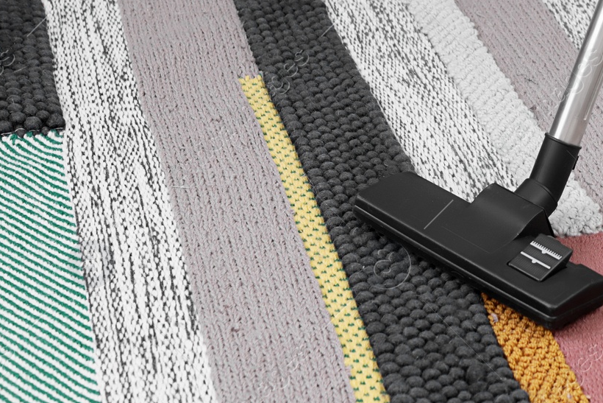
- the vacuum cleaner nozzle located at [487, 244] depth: 1.6 m
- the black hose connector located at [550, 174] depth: 1.7 m
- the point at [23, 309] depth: 1.6 m
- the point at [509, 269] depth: 1.6 m
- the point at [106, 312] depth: 1.6 m
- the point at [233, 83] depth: 1.9 m
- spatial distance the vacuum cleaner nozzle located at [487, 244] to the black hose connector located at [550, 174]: 0.1 m
